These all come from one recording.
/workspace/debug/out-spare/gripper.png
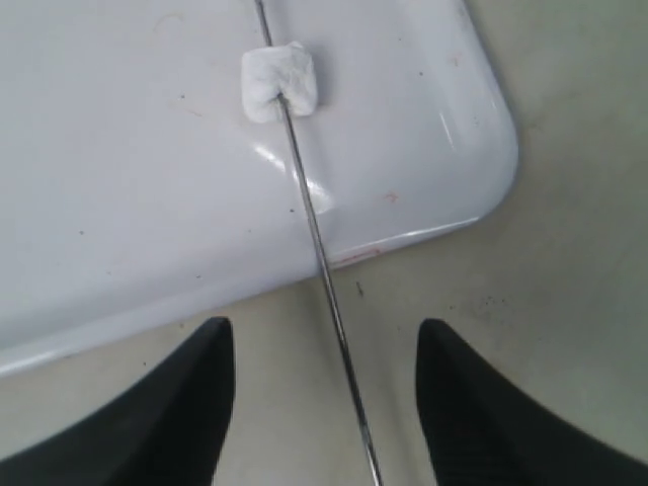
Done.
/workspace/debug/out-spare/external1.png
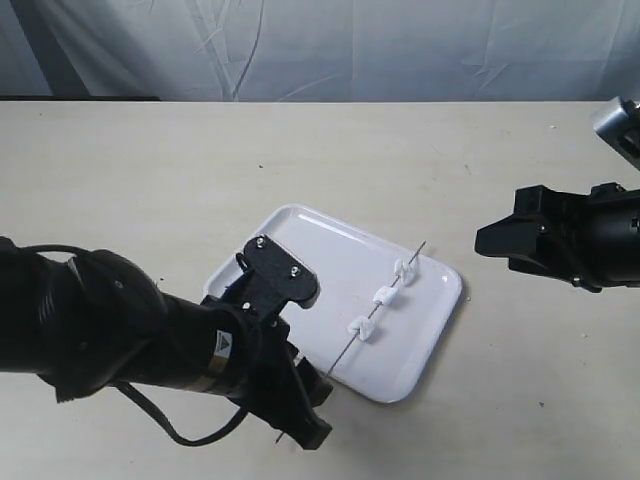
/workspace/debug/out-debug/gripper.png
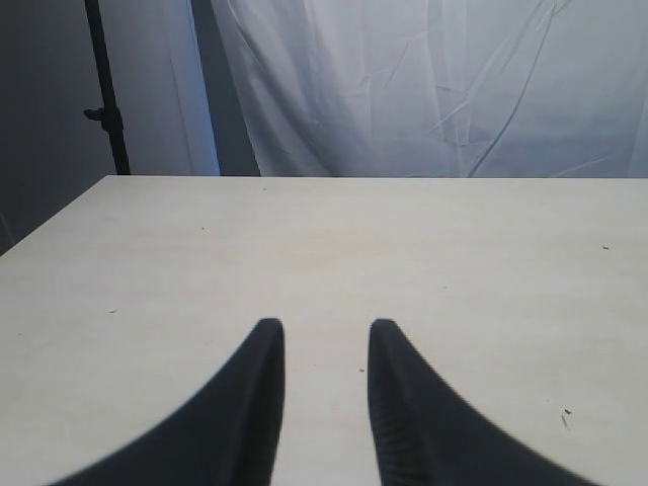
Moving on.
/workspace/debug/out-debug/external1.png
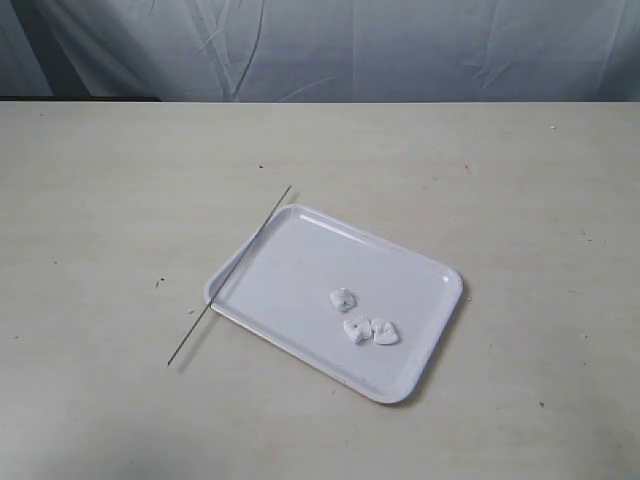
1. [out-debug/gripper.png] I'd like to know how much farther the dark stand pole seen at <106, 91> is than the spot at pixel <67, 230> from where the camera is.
15.0 cm
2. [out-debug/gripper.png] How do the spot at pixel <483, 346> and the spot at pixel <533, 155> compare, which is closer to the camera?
the spot at pixel <483, 346>
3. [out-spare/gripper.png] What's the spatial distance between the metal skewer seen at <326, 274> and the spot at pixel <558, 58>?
12.2 cm
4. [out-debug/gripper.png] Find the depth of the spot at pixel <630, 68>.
64.7 cm
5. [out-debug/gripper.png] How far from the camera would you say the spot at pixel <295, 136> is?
80.8 cm
